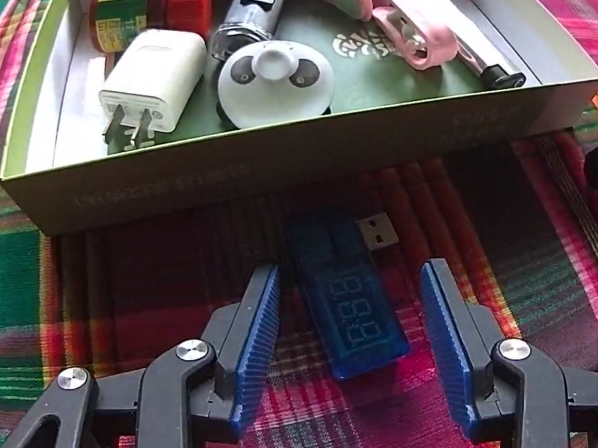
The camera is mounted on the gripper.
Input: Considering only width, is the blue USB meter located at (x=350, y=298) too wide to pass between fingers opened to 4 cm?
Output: nope
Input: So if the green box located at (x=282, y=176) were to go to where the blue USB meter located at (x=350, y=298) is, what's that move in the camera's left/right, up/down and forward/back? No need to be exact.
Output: 2 cm right / 3 cm down / 2 cm back
